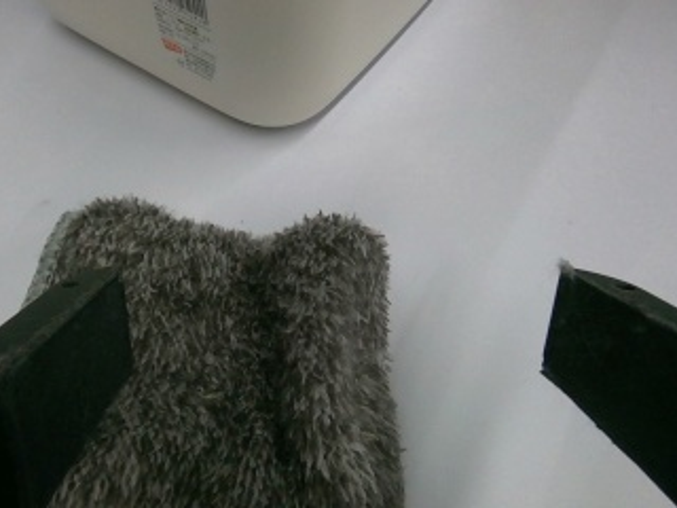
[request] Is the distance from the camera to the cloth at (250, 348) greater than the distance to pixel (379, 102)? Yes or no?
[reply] No.
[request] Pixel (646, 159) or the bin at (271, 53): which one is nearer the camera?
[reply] The bin at (271, 53).
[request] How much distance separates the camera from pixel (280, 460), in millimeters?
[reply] 118 mm.
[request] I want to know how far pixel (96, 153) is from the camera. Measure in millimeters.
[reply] 193 mm.
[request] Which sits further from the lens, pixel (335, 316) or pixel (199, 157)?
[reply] Pixel (199, 157).
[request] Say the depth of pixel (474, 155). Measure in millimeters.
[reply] 215 mm.
